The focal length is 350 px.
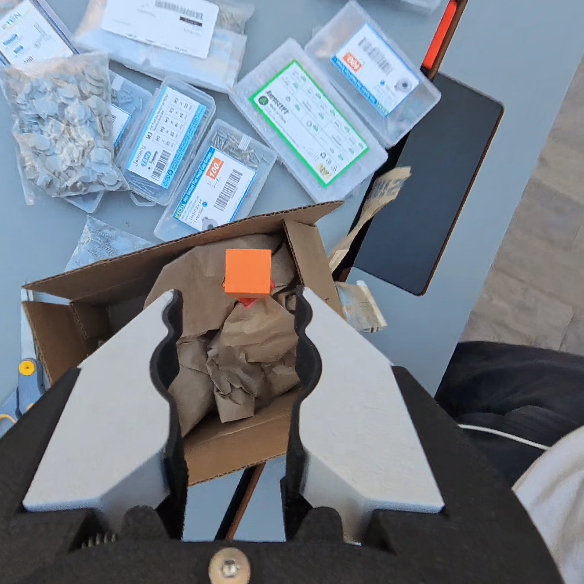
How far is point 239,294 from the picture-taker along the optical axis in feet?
0.674

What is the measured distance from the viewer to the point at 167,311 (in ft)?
0.367

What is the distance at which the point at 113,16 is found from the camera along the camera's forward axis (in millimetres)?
382

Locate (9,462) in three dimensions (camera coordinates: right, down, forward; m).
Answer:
(-0.056, 0.033, 0.059)

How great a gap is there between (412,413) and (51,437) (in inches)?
3.09

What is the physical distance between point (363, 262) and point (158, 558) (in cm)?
42.1

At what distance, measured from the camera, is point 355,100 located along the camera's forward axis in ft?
1.458

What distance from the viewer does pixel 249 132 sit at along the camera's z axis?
428 mm

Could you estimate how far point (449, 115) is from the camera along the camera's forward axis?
1.585 ft

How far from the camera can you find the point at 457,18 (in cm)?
50.4

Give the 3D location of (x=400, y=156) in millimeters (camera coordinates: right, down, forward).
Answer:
(121, -158, 468)

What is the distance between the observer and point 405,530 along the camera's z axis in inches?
2.31

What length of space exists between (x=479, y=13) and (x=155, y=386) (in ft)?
1.972

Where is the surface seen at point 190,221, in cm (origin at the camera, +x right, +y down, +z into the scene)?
(-11.9, -7.6, 39.2)

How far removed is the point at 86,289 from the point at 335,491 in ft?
0.884

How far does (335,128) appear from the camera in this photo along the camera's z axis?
1.419ft
